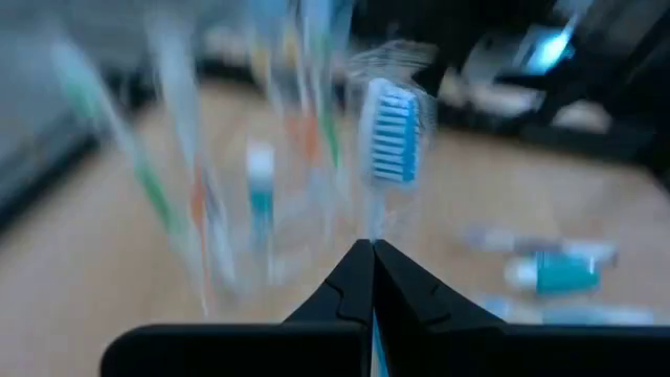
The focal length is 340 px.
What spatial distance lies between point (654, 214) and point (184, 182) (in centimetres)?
56.5

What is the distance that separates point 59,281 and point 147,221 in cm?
7.8

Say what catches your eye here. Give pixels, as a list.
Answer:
- blue-bristled toothbrush (389, 137)

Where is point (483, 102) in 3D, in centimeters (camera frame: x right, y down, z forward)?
(22.5, -13.9, 52.1)

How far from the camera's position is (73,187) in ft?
1.080

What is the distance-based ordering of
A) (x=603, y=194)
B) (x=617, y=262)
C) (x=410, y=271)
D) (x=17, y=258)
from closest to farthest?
(x=410, y=271)
(x=17, y=258)
(x=617, y=262)
(x=603, y=194)

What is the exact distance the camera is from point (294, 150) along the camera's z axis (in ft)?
1.365

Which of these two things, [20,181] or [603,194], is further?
[603,194]

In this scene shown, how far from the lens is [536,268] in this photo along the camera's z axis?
33.0 cm

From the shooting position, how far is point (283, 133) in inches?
17.18

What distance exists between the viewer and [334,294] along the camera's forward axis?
69mm

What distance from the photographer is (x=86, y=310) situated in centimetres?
25.1

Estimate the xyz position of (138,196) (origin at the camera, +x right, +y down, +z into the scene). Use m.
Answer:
(-0.197, 0.004, 0.334)

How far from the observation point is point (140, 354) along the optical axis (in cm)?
3.6

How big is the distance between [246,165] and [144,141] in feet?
0.402

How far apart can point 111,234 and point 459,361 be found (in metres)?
0.335

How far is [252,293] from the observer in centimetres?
27.9

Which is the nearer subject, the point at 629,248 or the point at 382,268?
the point at 382,268
